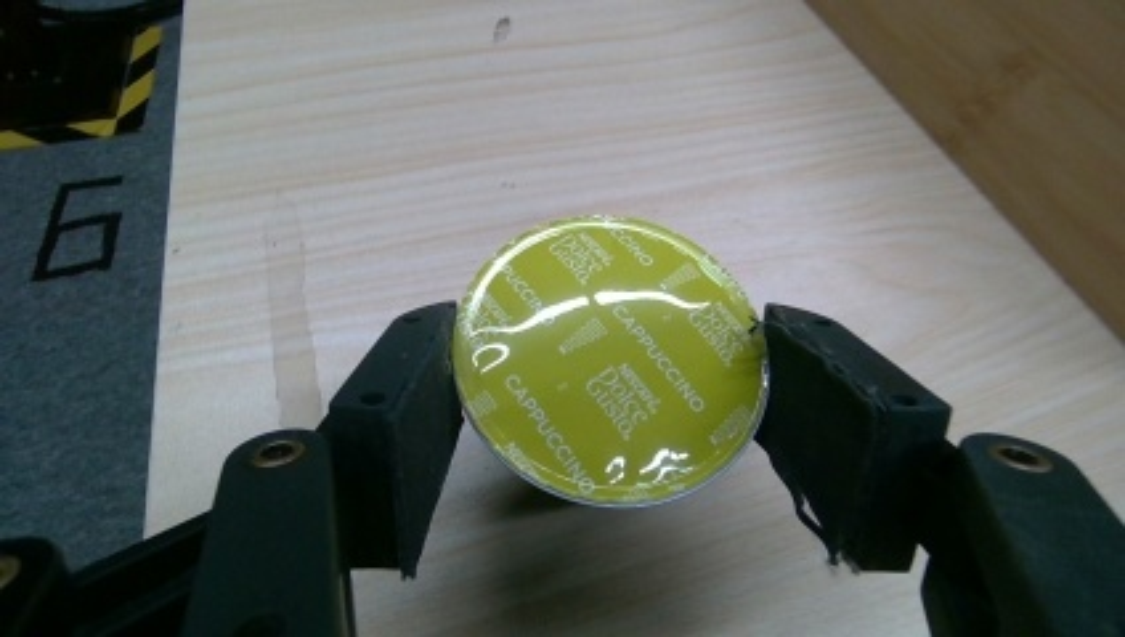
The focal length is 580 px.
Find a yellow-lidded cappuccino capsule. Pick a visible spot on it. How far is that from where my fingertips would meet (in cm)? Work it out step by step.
Where the fingertips would meet: at (611, 357), depth ≈ 11.4 cm
Yellow-lidded cappuccino capsule: at (611, 346), depth ≈ 8.7 cm
Ahead = object depth - fingertip depth = 8.7 - 11.4 = -2.7 cm
Right of the fingertips ≈ -0.2 cm
Down from the fingertips ≈ -0.3 cm
Distance = √(ahead² + right² + down²) = √((-2.7)² + (-0.2)² + (-0.3)²) = 2.7 cm
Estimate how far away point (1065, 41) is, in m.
0.15
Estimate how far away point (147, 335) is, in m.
0.83
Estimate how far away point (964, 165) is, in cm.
18.2
